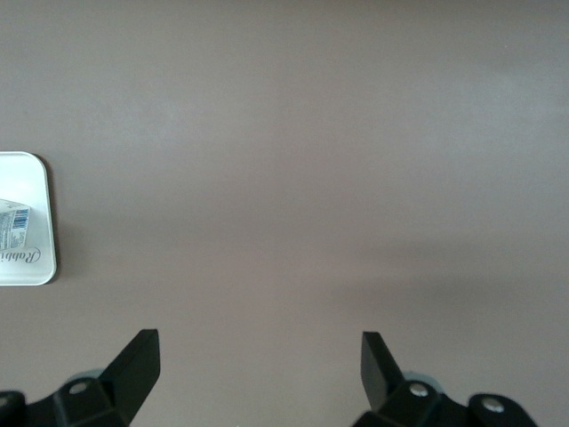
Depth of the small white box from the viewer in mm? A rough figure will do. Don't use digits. five hundred thirty-seven millimetres
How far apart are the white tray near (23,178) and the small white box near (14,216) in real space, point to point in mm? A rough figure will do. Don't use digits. sixty-two millimetres
